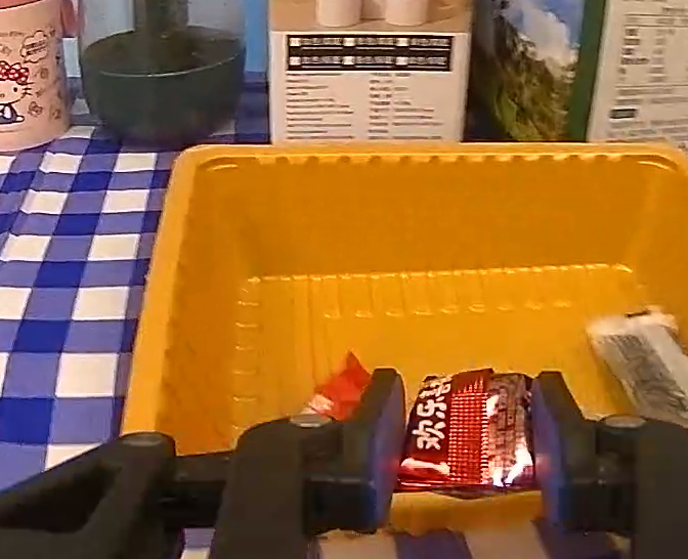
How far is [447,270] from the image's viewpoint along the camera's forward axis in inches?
16.07

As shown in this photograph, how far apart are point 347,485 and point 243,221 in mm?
300

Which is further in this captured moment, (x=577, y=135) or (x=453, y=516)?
(x=577, y=135)

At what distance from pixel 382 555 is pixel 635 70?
0.318m

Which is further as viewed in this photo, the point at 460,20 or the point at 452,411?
the point at 460,20

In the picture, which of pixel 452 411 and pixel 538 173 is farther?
pixel 538 173

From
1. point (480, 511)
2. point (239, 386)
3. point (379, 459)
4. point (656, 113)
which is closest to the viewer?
point (379, 459)

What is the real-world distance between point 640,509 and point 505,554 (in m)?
0.214

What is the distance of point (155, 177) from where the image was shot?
0.506m

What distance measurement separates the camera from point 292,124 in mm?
513

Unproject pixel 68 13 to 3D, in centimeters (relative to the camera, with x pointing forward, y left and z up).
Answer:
(56.4, 22.9, 20.6)

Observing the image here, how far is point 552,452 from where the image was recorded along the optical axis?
0.108m

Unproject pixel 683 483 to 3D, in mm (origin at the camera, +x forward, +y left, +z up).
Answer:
(81, -39, -25)

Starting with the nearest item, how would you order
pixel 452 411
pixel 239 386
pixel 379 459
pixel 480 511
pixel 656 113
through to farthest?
pixel 379 459 → pixel 452 411 → pixel 480 511 → pixel 239 386 → pixel 656 113

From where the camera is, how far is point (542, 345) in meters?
0.365

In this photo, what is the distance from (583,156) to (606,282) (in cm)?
7.2

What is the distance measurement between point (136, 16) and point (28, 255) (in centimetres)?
19.1

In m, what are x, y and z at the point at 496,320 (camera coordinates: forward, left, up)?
(0.380, -0.076, -0.021)

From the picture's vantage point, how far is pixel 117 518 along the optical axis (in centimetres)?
8.0

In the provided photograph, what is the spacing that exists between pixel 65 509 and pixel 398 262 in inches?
12.86

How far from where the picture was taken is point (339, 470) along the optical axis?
9.9cm

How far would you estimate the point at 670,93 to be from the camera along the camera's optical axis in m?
0.438

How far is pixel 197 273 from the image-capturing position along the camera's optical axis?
0.329 meters
